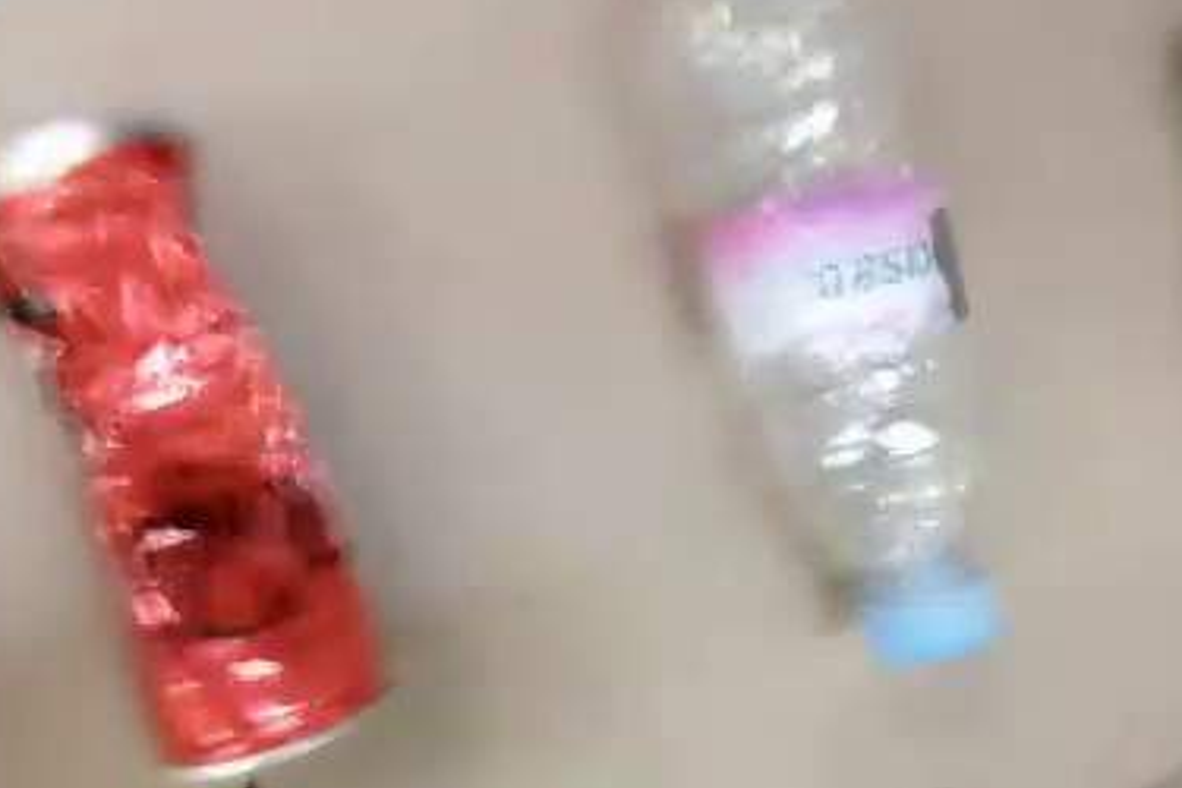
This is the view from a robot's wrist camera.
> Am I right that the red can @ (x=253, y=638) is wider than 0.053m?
No
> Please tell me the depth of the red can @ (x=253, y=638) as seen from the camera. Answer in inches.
Approximately 8.3in
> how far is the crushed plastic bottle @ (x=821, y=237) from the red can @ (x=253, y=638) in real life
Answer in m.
Approximately 0.142m
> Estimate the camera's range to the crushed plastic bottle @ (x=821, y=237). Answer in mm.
Approximately 230mm
